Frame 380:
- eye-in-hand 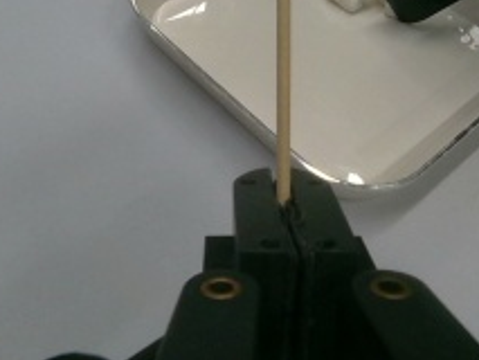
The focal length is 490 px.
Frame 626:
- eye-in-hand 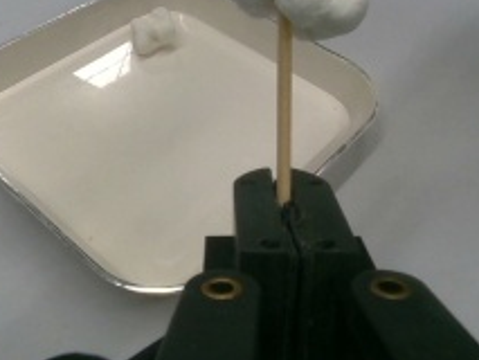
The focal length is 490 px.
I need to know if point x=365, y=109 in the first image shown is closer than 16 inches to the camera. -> yes
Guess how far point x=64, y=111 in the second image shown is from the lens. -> 9 inches or so.
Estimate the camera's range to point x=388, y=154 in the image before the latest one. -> Maybe 8 inches.
